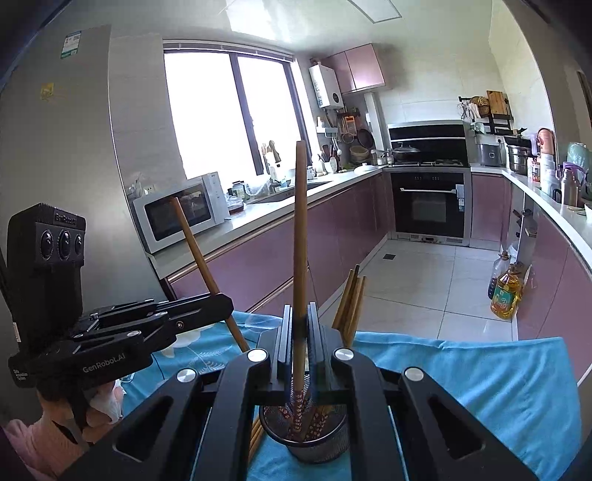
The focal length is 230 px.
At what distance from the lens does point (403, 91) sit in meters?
1.903

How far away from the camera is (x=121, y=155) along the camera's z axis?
2.856 feet

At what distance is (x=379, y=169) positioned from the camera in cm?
200.8

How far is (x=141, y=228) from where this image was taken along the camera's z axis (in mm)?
779

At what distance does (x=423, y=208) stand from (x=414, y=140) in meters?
0.782

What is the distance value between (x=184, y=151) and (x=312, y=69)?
5.721 ft

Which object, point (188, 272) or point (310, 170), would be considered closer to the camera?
point (188, 272)

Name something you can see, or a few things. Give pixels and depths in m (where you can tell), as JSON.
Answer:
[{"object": "microwave", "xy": [161, 219], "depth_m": 0.839}, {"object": "oil bottle", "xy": [505, 295]}]

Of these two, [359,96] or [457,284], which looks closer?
[457,284]

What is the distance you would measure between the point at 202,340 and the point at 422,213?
7.347 ft

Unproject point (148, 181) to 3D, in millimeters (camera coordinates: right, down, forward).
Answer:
(-840, -419, 1032)

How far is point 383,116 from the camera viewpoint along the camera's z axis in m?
2.222

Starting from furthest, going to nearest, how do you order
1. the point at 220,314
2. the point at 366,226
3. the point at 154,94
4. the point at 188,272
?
the point at 366,226, the point at 154,94, the point at 188,272, the point at 220,314

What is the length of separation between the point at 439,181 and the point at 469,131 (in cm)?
80.6

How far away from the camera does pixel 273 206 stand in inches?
46.17

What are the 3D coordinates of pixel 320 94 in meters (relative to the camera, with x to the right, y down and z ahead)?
(0.250, -1.757, 2.016)

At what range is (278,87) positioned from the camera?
186.2 centimetres

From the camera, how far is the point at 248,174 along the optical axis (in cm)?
175.3
